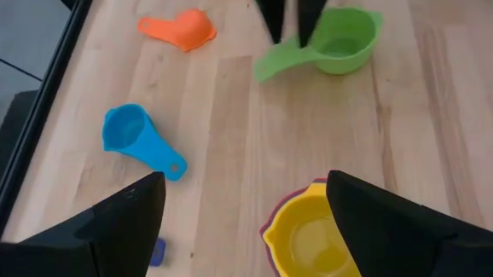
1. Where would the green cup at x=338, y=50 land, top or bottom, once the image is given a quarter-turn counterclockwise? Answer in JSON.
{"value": "top"}
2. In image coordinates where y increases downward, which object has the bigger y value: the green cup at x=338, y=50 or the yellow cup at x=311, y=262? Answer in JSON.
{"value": "the yellow cup"}
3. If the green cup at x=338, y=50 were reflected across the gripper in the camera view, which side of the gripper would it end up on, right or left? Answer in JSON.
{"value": "left"}
